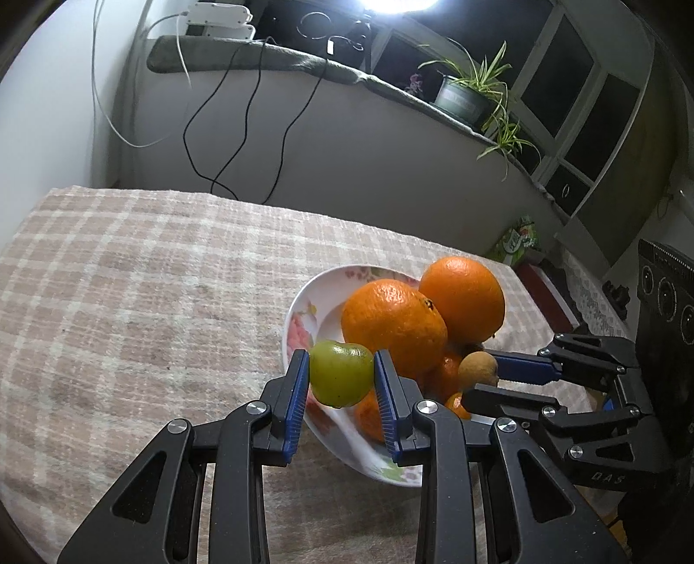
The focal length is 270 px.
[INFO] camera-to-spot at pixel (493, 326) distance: 18 centimetres
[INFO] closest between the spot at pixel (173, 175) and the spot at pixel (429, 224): the spot at pixel (173, 175)
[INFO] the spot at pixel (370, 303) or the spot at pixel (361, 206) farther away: the spot at pixel (361, 206)
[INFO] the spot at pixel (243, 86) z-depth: 35 centimetres
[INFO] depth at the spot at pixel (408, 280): 24 centimetres
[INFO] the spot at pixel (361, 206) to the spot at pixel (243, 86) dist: 40 centimetres
